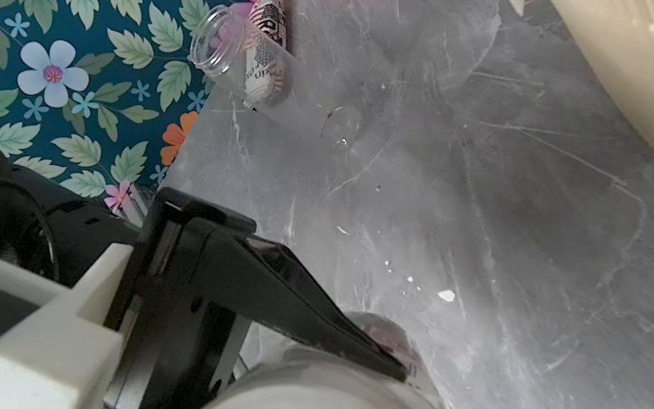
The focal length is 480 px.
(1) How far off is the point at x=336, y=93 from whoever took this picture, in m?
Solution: about 0.541 m
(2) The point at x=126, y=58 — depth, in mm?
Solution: about 686 mm
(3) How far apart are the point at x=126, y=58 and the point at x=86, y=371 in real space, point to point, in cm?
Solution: about 67.6 cm
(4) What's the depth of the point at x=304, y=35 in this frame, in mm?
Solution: about 613 mm
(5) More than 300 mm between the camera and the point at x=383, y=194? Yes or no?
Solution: yes
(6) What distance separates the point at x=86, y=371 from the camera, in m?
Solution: about 0.100 m
